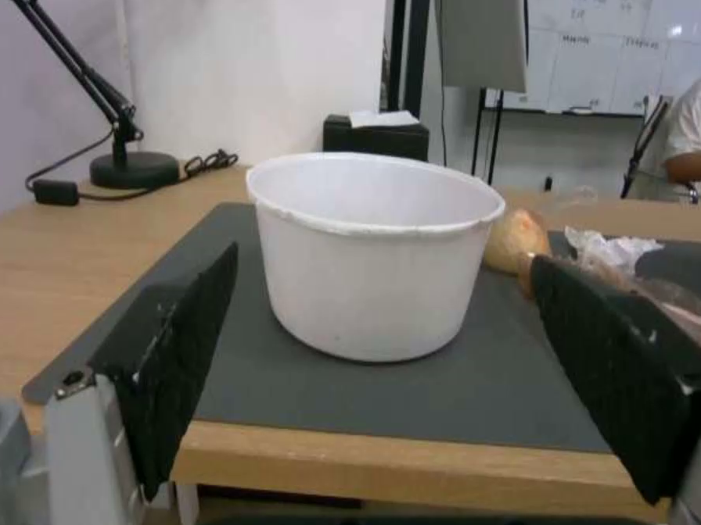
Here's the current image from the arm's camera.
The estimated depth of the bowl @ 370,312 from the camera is 26 cm.
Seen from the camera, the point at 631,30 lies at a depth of 241 cm.
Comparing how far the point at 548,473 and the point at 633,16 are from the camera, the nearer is the point at 548,473.
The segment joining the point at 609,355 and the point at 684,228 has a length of 77 cm.
